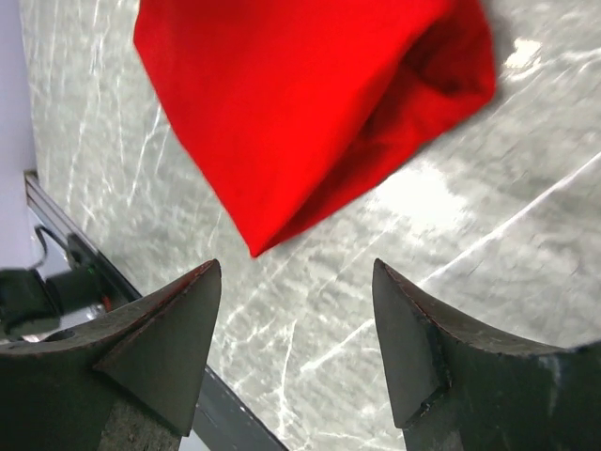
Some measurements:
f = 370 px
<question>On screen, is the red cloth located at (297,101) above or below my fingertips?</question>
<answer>above</answer>
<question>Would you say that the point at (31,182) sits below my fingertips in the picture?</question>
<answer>no</answer>
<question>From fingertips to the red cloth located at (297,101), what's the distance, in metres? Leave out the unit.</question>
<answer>0.129</answer>
